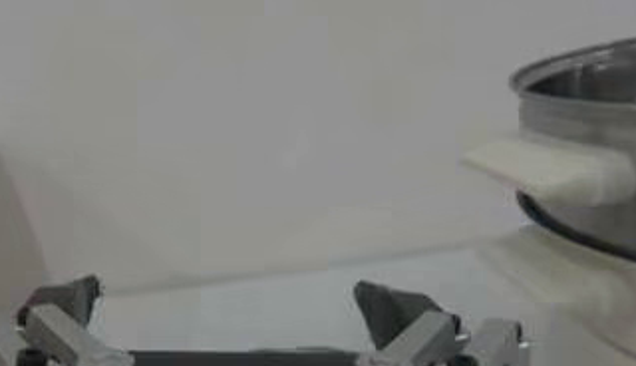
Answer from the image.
[request] Checking: how far is the spot at pixel <621, 24> from my camera right now in millimetres? Reply in plain English.
[reply] It's about 708mm away.
[request] How far into the scene is the spot at pixel <575, 255>, counting from the camera in millimetres? Reply in plain English.
[reply] Estimated at 368mm.
[request] The spot at pixel <193, 183> — depth in millimetres? Reply in plain English.
[reply] I'd say 713mm.
[request] In the actual world, the spot at pixel <370, 86> is how far from the spot at pixel <70, 187> in millimetres? Reply in plain English.
[reply] 348mm
[request] Along the viewing direction, how far away is the spot at pixel <370, 86> in millimetres? Reply in plain English.
[reply] Its depth is about 704mm.
[request] depth from camera for the spot at pixel <70, 187>
Answer in millimetres. Reply in plain English.
[reply] Looks like 704mm.
[request] dist the spot at pixel <575, 255> to the spot at pixel <20, 180> in millimetres? Reply in plain English.
[reply] Roughly 571mm in a straight line.
[request] The spot at pixel <585, 54> is it farther from camera than the spot at pixel <20, 180>? Return a boolean.
[reply] false
